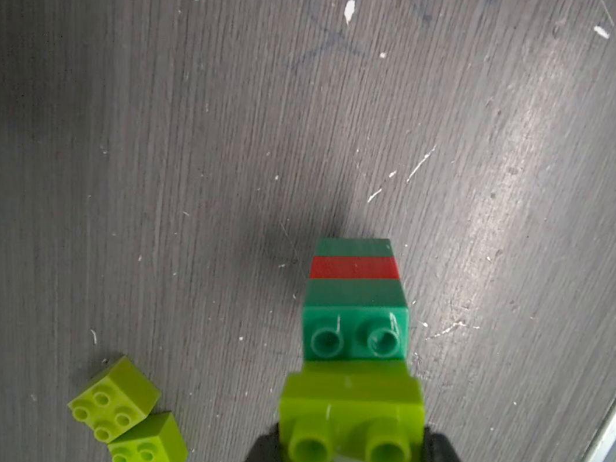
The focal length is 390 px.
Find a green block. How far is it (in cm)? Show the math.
Location: (118, 400)
Edge pixels: (94, 380), (135, 424)
Size in pixels = √((135 − 94)² + (424 − 380)²) = 60 px
Physical size ≈ 3.2 cm
Distance = focal length × physical size / size in pixels = 390 × 3.2 / 60 = 20.8 cm
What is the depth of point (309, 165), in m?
0.196
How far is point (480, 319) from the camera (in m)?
0.223
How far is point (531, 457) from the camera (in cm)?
25.5
